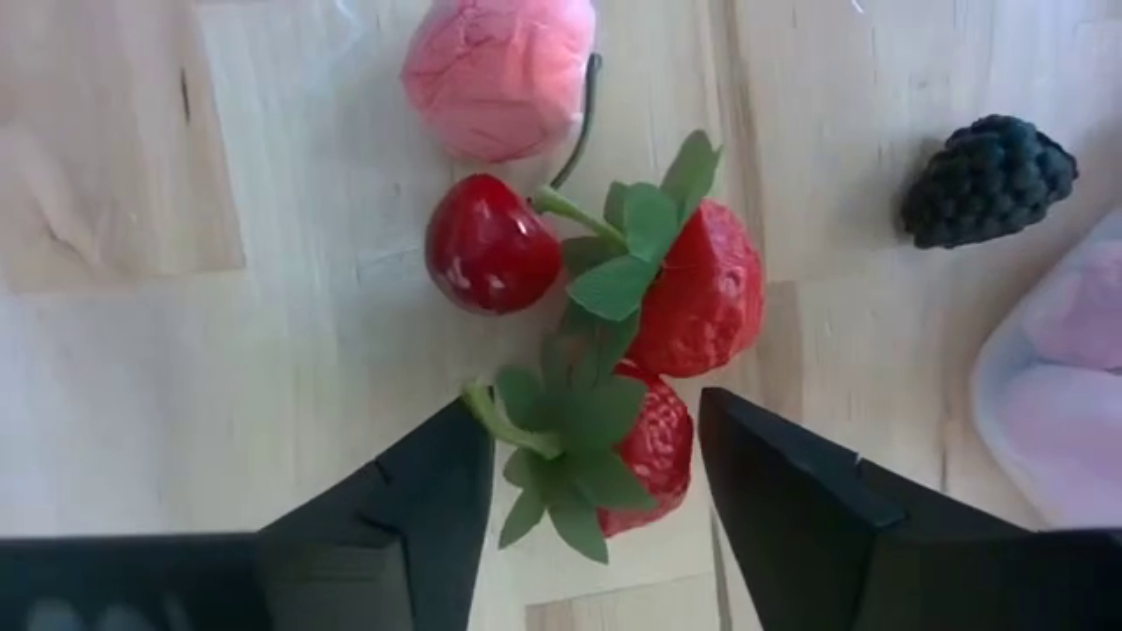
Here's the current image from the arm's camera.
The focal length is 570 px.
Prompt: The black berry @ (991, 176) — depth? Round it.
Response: Depth: 11cm.

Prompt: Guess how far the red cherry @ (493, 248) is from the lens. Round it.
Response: About 10cm.

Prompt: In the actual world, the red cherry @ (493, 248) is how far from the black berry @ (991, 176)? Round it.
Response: Just about 9cm.

